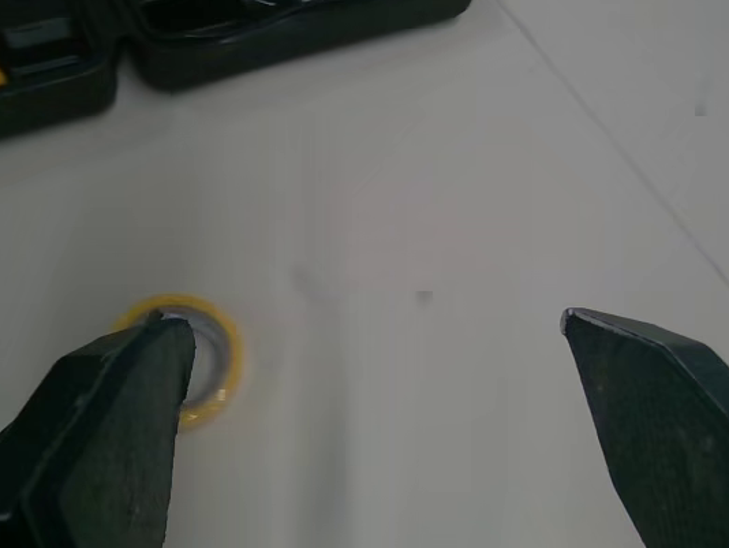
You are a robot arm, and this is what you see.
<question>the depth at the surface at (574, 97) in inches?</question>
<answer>Around 11.4 in</answer>
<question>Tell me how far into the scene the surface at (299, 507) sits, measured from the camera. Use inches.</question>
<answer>Around 7.1 in</answer>
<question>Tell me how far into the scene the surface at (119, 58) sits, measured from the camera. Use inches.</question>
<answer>Around 8.7 in</answer>
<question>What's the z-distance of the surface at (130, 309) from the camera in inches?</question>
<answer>Around 7.5 in</answer>
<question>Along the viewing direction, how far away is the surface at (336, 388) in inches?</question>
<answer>Around 7.8 in</answer>
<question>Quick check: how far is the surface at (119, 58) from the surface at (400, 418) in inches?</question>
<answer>Around 7.4 in</answer>
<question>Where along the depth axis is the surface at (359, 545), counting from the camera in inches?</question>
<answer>Around 7.0 in</answer>
